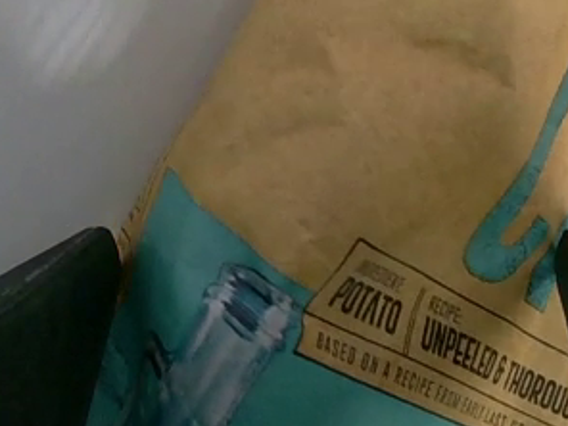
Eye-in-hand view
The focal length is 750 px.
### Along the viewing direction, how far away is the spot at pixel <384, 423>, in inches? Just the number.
5.0

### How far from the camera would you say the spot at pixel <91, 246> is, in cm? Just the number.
14.1

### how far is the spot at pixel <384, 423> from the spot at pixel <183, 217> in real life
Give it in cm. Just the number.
4.7

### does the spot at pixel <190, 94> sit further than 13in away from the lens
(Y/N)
N.

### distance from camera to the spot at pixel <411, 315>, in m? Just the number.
0.124

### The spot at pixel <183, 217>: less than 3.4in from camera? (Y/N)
N.

